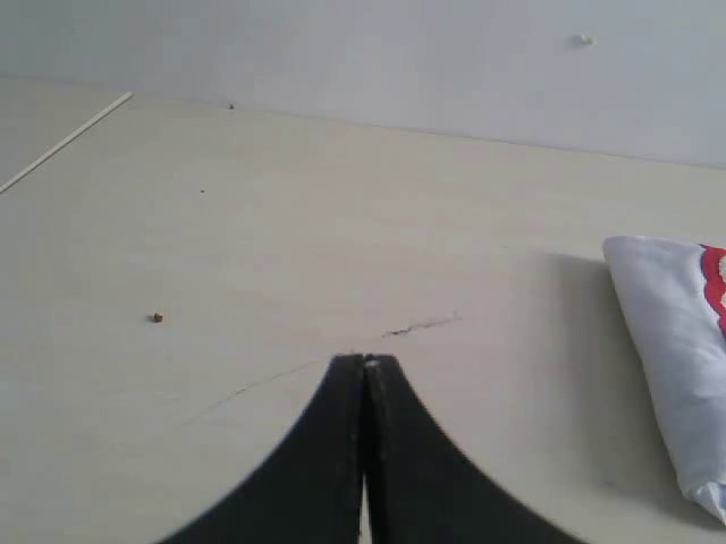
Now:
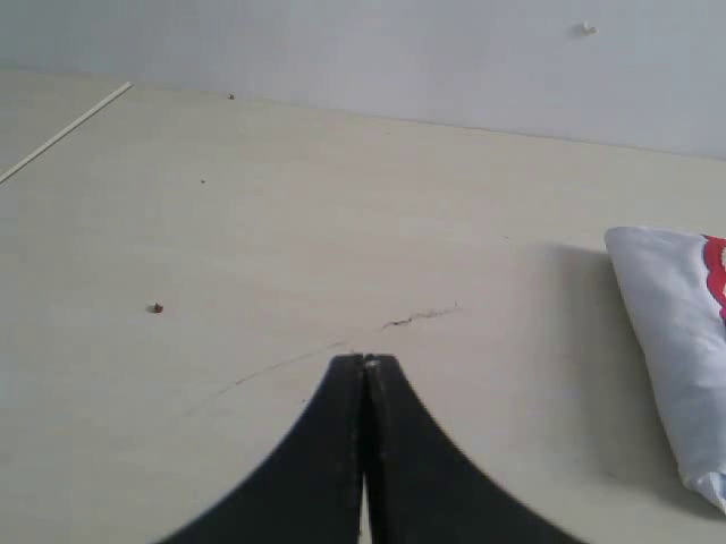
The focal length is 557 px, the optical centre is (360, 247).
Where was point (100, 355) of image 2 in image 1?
[98, 365]
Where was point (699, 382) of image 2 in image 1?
[697, 392]
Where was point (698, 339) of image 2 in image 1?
[696, 349]
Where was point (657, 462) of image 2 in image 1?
[656, 473]
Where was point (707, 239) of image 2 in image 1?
[704, 249]
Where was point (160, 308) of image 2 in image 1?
[159, 318]
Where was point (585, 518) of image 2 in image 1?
[585, 529]
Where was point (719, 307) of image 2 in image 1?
[717, 317]
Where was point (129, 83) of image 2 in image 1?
[130, 93]
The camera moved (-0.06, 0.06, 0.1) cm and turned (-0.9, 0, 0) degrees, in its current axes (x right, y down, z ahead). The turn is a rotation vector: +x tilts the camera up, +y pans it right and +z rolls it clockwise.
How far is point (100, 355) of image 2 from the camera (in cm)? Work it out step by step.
Match in image 1: (98, 365)
Lens distortion: small
Without the rotation = (98, 365) rotated by (0.9, 0, 0) degrees = (99, 356)
Shift in x = 99 - 100 = -1 px, too small to triangulate
Estimated depth ~ 34.3 cm
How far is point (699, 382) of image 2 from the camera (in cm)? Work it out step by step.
Match in image 1: (697, 392)
Lens distortion: small
Without the rotation = (697, 392) rotated by (0.9, 0, 0) degrees = (696, 383)
Shift in x = 696 - 699 = -3 px, too small to triangulate
Estimated depth ~ 30.4 cm
